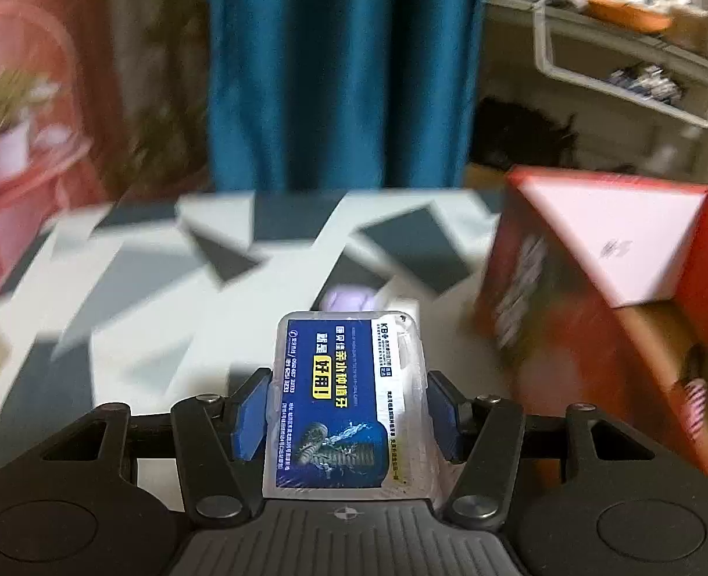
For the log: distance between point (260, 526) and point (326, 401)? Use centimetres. Roughly 7.4cm.
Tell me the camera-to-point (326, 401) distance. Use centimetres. Roughly 13.0cm.
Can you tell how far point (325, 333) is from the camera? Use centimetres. Roughly 14.9cm.
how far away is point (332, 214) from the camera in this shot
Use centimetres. Roughly 46.6cm.
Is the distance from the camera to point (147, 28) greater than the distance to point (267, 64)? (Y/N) Y.
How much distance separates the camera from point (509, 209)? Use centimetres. Roughly 27.3cm.
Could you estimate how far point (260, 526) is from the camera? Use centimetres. Roughly 5.6cm.
